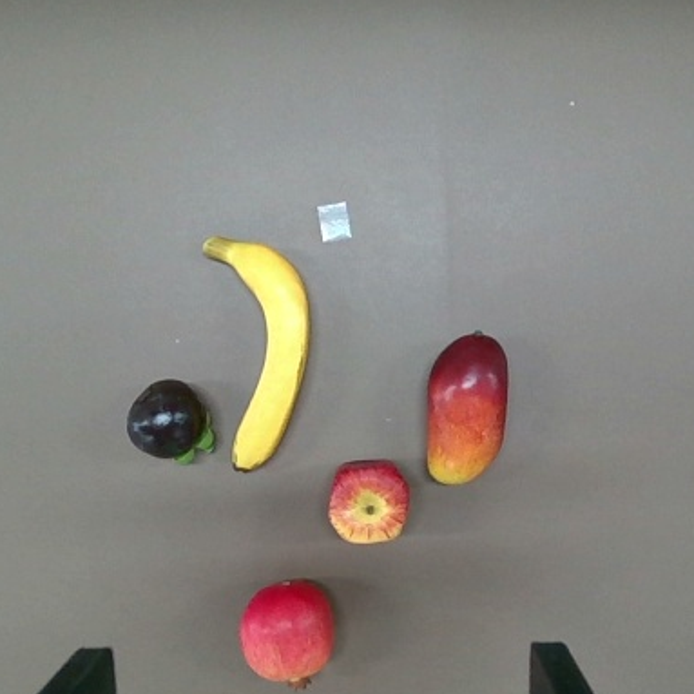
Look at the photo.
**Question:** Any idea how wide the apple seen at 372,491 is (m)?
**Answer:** Just about 0.060 m.

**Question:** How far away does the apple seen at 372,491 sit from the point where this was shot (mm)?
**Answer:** Roughly 541 mm.

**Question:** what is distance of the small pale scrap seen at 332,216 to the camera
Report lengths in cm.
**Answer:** Roughly 57.7 cm.

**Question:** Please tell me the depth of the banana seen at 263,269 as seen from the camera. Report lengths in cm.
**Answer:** Approximately 55.3 cm.

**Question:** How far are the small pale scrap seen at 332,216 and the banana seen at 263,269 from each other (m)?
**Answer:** About 0.075 m.

